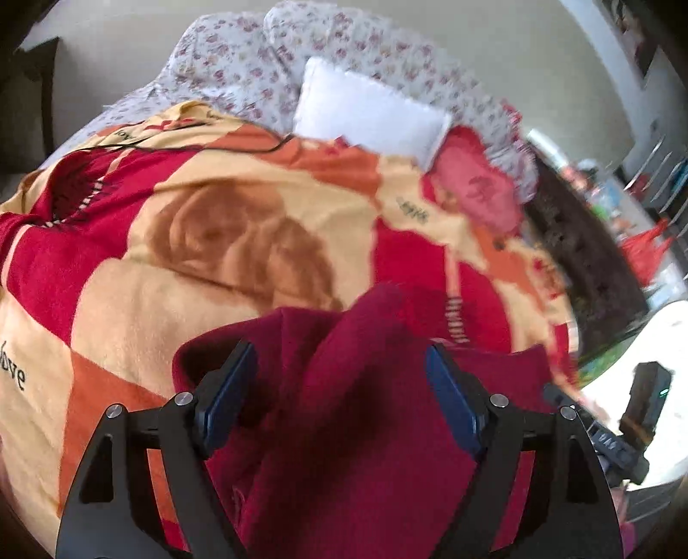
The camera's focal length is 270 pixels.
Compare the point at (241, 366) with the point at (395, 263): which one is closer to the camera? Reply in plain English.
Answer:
The point at (241, 366) is the nearer one.
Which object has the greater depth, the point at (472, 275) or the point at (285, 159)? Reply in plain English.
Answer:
The point at (472, 275) is deeper.
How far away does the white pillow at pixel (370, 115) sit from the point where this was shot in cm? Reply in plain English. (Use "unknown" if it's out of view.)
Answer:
About 52.4 cm.
